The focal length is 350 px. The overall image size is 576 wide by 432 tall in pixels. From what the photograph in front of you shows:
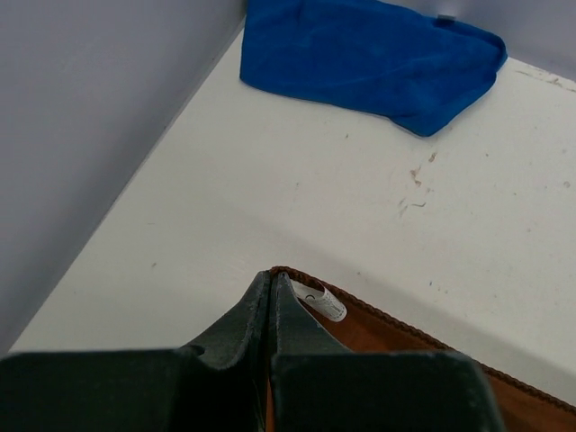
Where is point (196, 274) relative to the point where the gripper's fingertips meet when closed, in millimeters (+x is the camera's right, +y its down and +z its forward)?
(-96, 36, 228)

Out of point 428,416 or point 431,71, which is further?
point 431,71

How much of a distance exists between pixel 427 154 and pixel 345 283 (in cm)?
19.1

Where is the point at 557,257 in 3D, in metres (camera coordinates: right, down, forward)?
(0.294, 0.043, 0.387)

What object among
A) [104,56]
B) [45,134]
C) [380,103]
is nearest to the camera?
[45,134]

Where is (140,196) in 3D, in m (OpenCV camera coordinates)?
(-0.178, -0.026, 0.405)

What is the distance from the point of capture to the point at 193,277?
375 millimetres

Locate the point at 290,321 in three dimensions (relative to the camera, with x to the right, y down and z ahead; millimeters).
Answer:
(-1, 27, 91)

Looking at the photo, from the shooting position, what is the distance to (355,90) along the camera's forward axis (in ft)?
1.432

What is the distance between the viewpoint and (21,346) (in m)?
0.350

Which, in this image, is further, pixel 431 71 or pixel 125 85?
pixel 431 71

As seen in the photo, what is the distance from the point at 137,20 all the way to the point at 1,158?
0.622 ft

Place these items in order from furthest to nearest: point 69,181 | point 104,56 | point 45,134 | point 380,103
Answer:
point 380,103, point 69,181, point 104,56, point 45,134

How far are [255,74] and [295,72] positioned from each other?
0.053 metres

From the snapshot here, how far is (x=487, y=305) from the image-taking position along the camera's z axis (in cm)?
36.9

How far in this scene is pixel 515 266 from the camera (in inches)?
15.08

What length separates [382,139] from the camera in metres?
0.434

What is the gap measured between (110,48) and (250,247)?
0.245 m

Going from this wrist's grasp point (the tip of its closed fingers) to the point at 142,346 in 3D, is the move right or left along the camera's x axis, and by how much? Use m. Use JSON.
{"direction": "left", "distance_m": 0.145}

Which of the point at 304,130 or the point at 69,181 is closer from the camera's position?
the point at 69,181

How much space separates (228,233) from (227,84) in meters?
0.206

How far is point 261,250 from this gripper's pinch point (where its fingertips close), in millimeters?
240

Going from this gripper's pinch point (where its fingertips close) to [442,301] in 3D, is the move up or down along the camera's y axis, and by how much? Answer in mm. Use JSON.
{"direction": "down", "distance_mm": 64}

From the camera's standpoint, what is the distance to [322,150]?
0.428 m

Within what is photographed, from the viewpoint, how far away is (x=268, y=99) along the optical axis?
1.482 feet

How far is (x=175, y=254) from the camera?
0.384m

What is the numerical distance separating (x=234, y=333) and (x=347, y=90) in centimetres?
40.9
